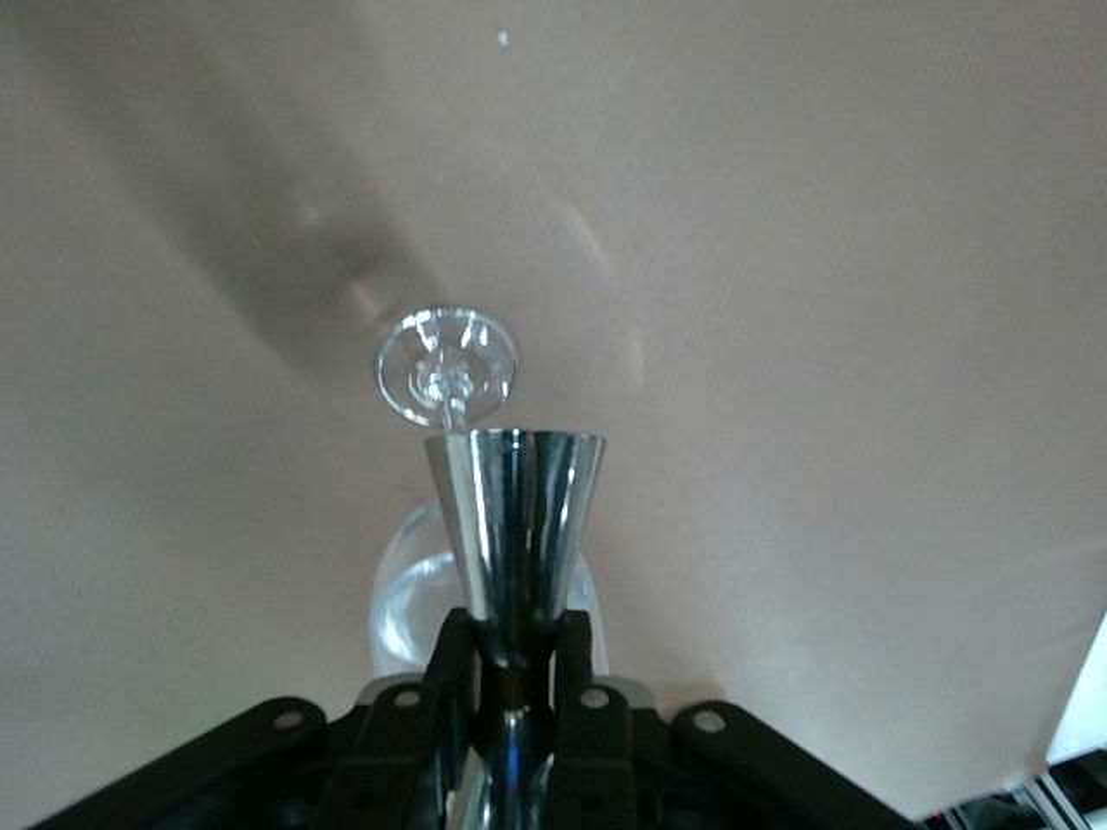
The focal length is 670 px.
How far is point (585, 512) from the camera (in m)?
0.144
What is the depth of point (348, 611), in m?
0.442
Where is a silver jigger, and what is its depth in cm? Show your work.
Location: (512, 485)
Edges: (514, 429), (514, 668)
Apparent size = 668 - 429 = 239 px
Actual size ≈ 5.0 cm
Depth = focal length × actual size / apparent size = 670 × 5.0 / 239 = 14.0 cm
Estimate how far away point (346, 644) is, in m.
0.465
